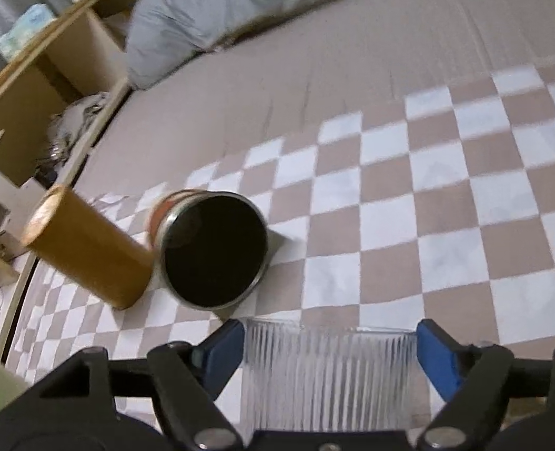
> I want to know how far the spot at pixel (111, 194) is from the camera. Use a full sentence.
Looking through the camera, the spot at pixel (111, 194) is about 63.9 centimeters away.
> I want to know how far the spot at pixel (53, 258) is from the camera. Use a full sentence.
Looking through the camera, the spot at pixel (53, 258) is about 30.2 centimeters away.
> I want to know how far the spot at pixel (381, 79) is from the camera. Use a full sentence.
Looking through the camera, the spot at pixel (381, 79) is about 48.9 centimeters away.
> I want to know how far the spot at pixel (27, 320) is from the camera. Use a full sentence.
Looking through the camera, the spot at pixel (27, 320) is about 53.3 centimeters away.
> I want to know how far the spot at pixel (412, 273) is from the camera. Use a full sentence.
Looking through the camera, the spot at pixel (412, 273) is about 22.1 centimeters away.
